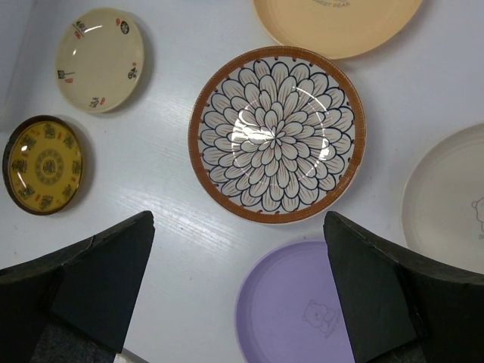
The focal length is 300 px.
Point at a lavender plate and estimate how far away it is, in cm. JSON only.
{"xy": [291, 310], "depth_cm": 36.2}
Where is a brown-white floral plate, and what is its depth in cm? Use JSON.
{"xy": [276, 131], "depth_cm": 36.5}
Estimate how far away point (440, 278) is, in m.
0.065
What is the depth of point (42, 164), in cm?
45.5
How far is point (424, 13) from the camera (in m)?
0.334
